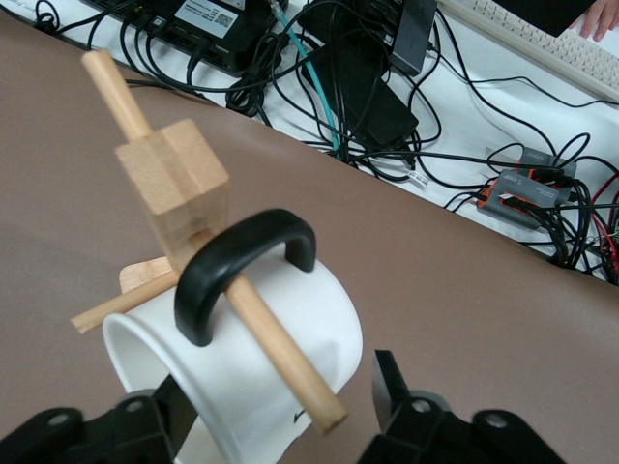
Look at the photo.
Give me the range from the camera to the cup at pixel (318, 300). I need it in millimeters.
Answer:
About 162 mm.
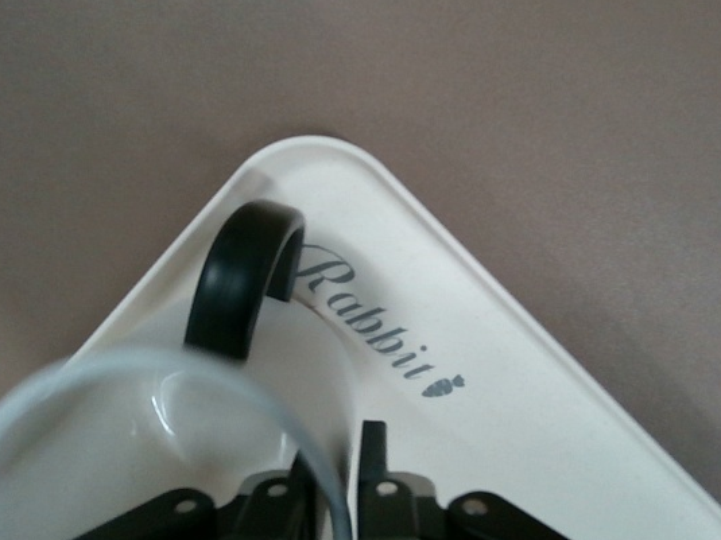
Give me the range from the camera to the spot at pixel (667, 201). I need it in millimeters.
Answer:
About 183 mm.
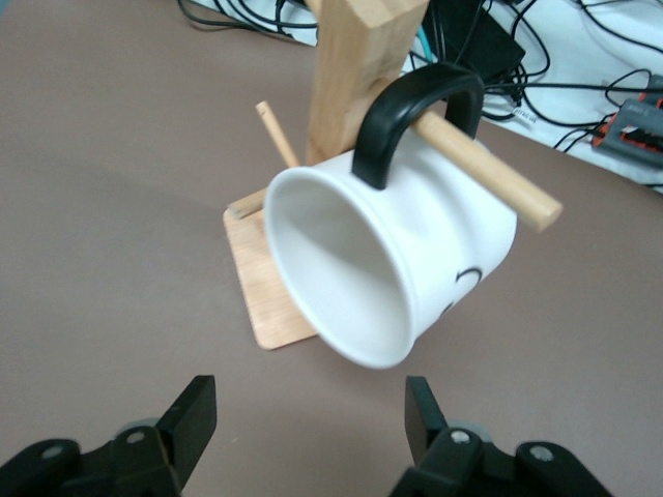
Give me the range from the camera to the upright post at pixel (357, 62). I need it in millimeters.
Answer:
About 137 mm.
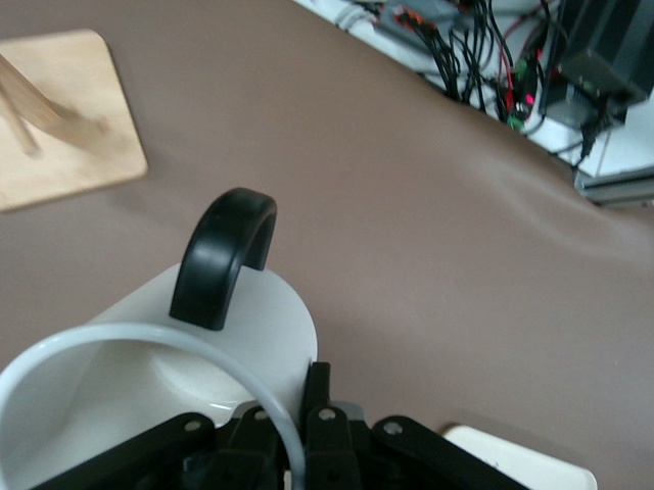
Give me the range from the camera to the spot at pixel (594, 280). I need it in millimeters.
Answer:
About 642 mm.
